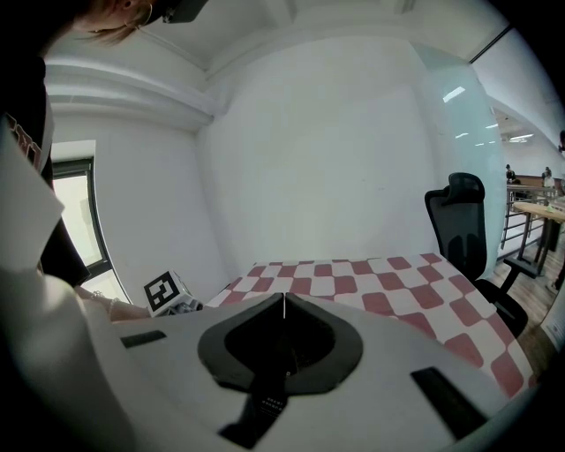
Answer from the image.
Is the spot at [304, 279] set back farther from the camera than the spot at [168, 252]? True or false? False.
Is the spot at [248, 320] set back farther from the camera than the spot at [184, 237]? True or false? False.
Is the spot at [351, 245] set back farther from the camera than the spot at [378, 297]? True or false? True.
